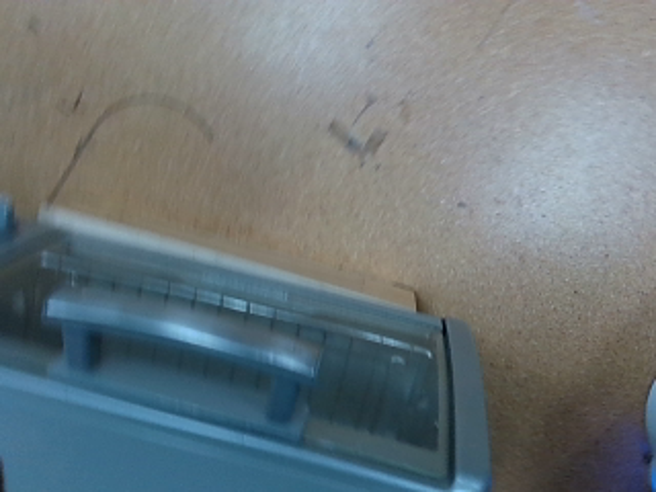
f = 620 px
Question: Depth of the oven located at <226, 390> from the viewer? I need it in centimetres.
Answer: approximately 32.3 centimetres

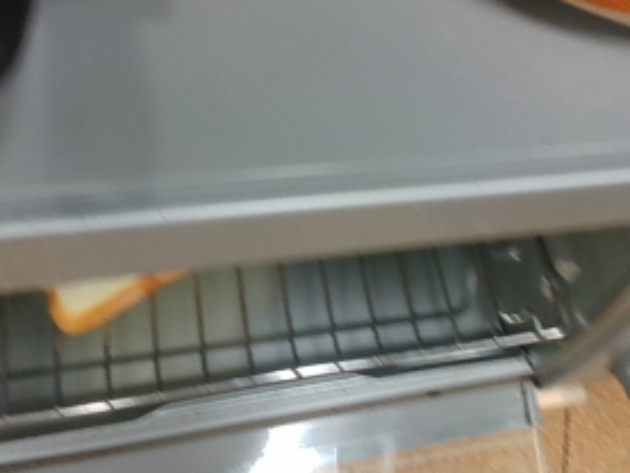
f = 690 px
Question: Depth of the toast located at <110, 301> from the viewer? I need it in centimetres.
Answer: approximately 26.5 centimetres

